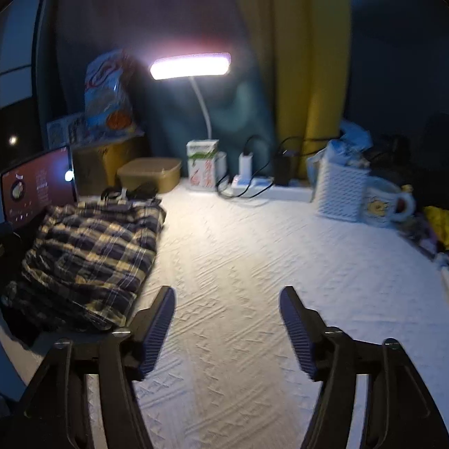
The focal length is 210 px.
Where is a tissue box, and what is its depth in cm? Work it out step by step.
Location: (201, 152)
Endpoints: (187, 163), (215, 165)
Apparent span = sqrt((215 - 187)**2 + (165 - 163)**2) = 28 px
Actual span ~ 6.5 cm
Distance = focal length * actual span / apparent span = 210 * 6.5 / 28 = 48.8 cm
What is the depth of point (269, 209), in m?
0.430
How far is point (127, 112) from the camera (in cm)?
45.7
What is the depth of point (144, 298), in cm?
25.8
